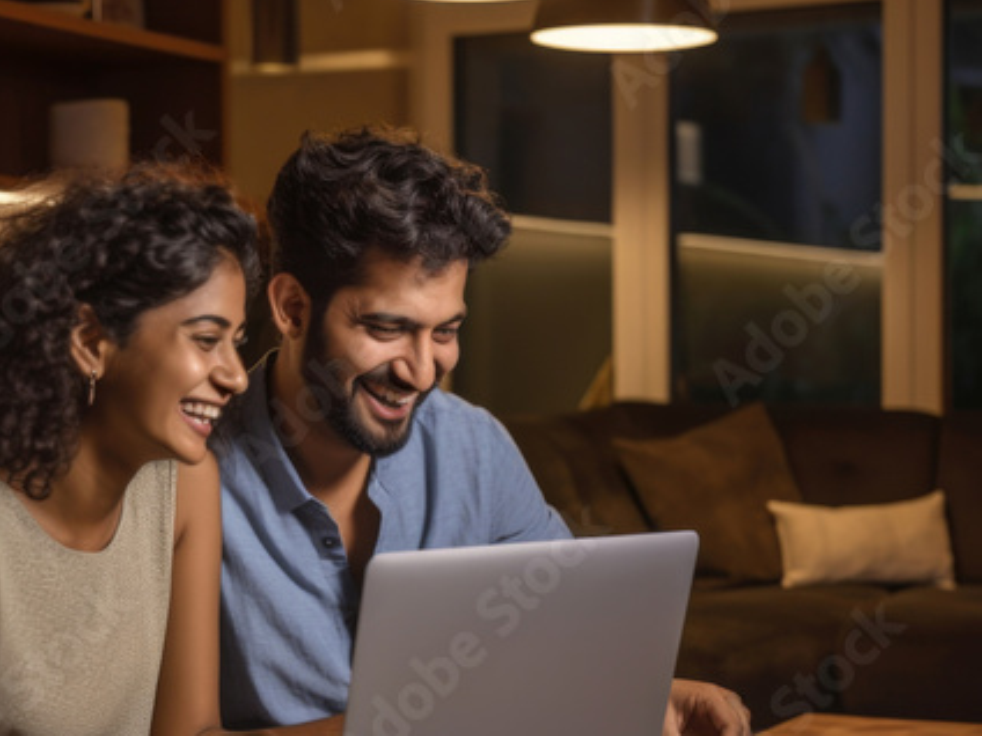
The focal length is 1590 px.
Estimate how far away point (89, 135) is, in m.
3.615
